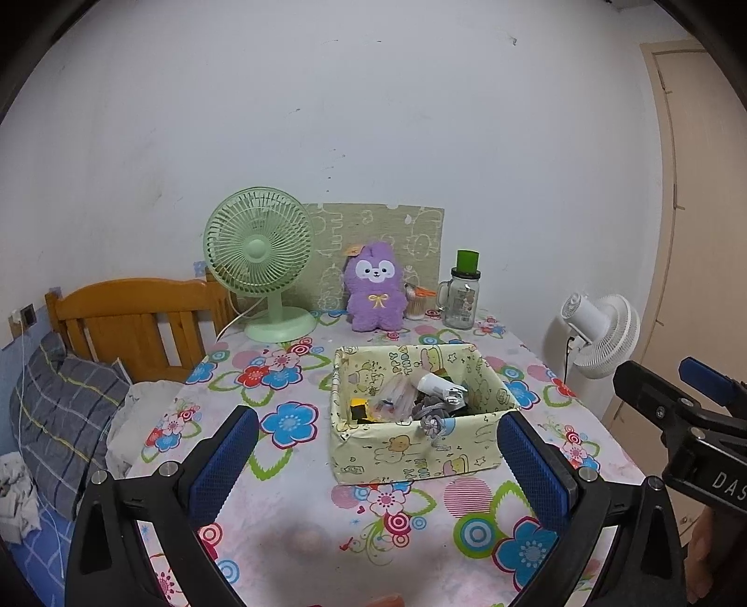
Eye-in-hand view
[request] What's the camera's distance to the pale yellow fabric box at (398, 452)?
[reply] 258 millimetres
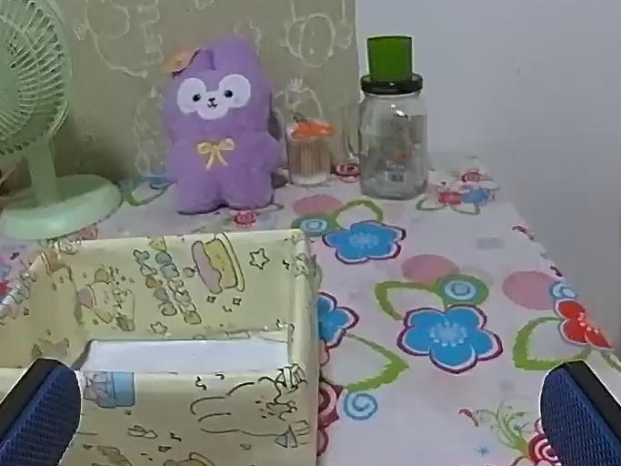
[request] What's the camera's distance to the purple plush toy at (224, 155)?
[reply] 642 millimetres
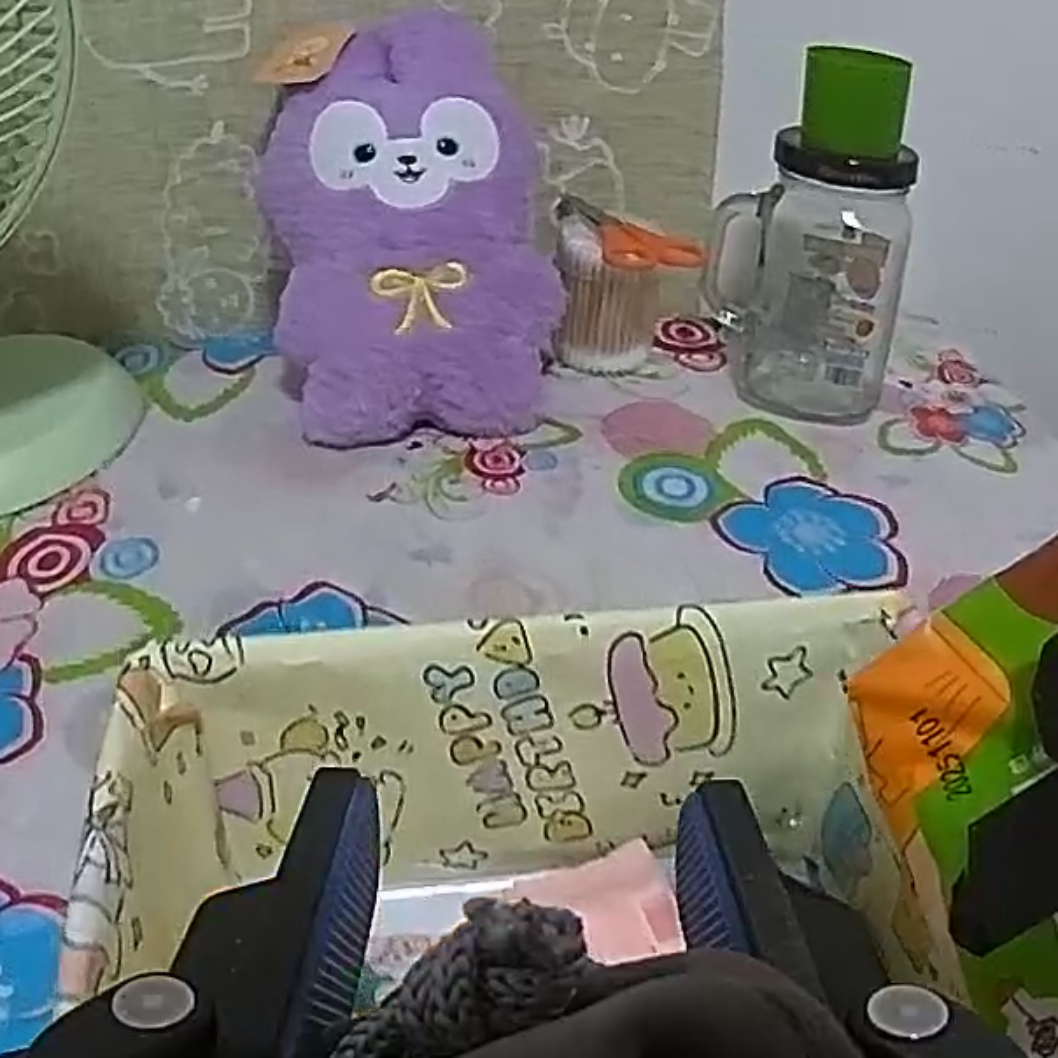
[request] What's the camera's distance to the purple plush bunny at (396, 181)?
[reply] 482 millimetres
